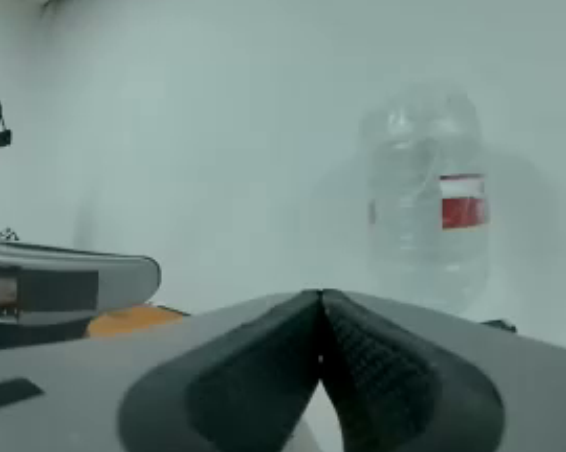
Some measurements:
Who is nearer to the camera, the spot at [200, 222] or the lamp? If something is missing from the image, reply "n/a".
n/a

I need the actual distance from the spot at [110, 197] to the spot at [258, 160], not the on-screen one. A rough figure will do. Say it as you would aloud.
Eighty-five centimetres

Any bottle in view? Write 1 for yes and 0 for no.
1

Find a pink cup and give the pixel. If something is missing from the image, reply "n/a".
n/a

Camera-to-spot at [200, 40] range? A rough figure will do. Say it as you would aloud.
One hundred fourteen centimetres

